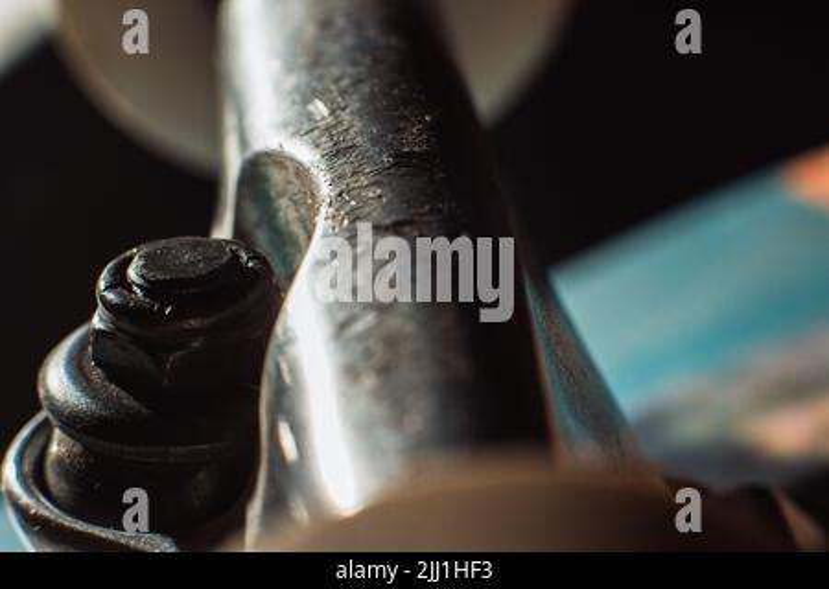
Question: Hey, how wide's the kingpin nut (millimeters)? Answer in JSON.
Answer: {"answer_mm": 15}

Question: If I'm looking through this camera, how far away is the kingpin nut (millimeters)? Answer in JSON.
Answer: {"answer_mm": 134}

